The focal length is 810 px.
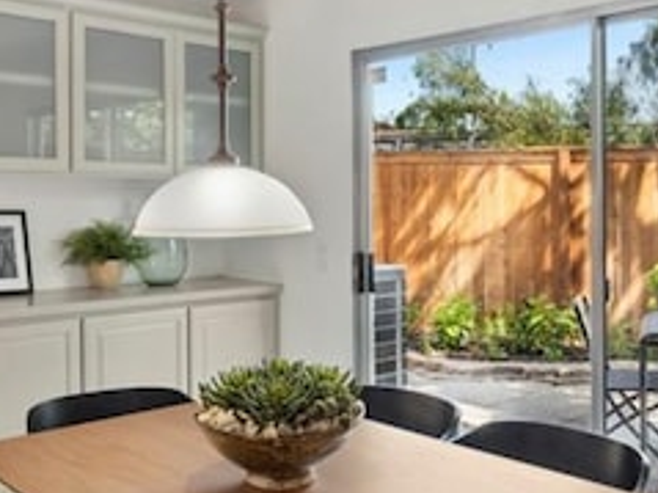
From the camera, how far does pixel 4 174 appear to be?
3.82 meters

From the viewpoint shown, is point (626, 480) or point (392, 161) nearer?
point (626, 480)

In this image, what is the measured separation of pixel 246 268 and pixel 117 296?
87 cm

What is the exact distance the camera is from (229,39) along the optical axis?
4273 mm

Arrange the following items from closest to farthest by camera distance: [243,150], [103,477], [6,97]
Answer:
[103,477], [6,97], [243,150]

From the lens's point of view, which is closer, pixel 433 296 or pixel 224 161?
pixel 224 161

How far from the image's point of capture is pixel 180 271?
14.1ft

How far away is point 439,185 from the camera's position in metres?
3.67

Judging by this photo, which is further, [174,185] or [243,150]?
[243,150]

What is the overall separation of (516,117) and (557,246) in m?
0.57

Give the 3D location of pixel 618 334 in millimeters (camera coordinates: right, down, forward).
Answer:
(1080, 323, 3000)

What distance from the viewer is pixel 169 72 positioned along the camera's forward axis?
13.3ft

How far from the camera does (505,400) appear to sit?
346cm

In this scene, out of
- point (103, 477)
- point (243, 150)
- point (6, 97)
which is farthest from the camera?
point (243, 150)

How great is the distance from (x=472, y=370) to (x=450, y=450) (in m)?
1.46

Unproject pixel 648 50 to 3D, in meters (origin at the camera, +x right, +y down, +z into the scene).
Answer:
(1.16, -0.71, 2.87)

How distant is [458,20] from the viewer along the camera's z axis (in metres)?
3.41

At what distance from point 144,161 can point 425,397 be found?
2060 mm

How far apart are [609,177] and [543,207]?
0.33 meters

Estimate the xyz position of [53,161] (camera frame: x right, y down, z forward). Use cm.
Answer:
(-126, -40, 375)

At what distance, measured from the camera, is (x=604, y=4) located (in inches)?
114

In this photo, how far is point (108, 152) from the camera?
3.91m

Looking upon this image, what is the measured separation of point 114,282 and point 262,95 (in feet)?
4.22
